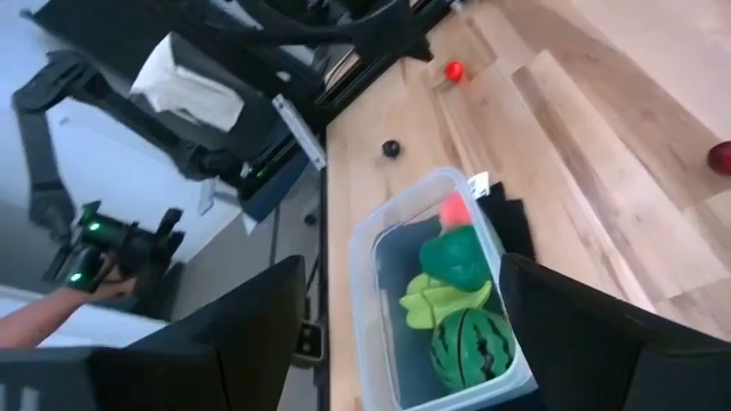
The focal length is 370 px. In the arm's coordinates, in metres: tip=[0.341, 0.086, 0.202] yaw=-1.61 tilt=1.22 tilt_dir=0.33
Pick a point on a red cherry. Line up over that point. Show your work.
Red cherry: pixel (455, 67)
Spot straight below the gripper: (633, 396)
Offset right in the image ≈ -0.036 m
Offset up in the image ≈ 0.378 m
Image right, in the arm's axes = (cos(yaw), sin(yaw)) = (cos(-1.61), sin(-1.61)) = (-0.039, -0.999)
Image up, in the arm's axes = (-sin(yaw), cos(yaw)) = (0.999, -0.039)
Move = offset right × image right + offset up × image up = -0.036 × (-0.039, -0.999) + 0.378 × (0.999, -0.039) = (0.379, 0.021) m
Goal = tip + move = (0.341, 0.086) + (0.379, 0.021) = (0.720, 0.107) m
Length of the move = √(0.379² + 0.021²) = 0.380 m
Lined up before moving (within 0.02 m)? 0.380 ≥ 0.02, so no
